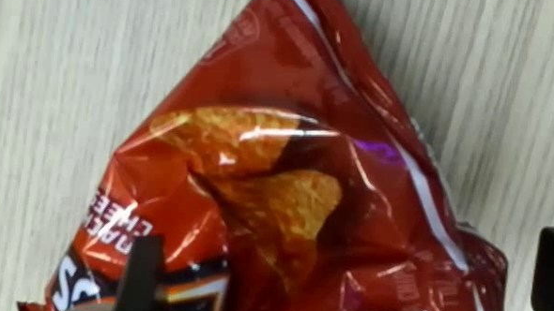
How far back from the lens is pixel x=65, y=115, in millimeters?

Approximately 221 millimeters

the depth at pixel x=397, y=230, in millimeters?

Approximately 155 millimeters

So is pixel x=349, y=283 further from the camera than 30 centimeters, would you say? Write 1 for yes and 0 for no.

0

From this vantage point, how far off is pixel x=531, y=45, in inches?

Approximately 7.5 inches

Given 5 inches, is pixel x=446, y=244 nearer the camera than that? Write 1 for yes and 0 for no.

0

